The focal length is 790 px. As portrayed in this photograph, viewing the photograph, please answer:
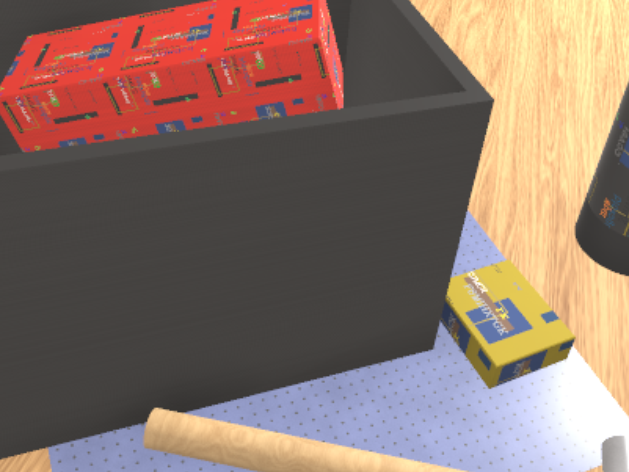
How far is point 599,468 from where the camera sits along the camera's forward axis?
520mm

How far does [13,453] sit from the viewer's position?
1.660 ft

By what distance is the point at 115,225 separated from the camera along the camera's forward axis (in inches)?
16.03

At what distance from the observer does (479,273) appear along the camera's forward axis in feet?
1.99

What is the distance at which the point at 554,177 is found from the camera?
74.0cm

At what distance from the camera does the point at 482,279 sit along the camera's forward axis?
0.60 metres

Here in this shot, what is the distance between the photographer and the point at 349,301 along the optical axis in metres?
0.51

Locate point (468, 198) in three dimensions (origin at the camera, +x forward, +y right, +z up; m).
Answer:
(0.481, 0.094, 0.023)

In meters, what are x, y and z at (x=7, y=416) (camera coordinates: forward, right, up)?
(0.480, -0.179, -0.105)

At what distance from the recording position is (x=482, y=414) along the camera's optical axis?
0.55 metres

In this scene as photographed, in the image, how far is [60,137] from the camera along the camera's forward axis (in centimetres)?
47.6

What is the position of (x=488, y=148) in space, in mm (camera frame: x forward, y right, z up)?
(768, 171, 86)
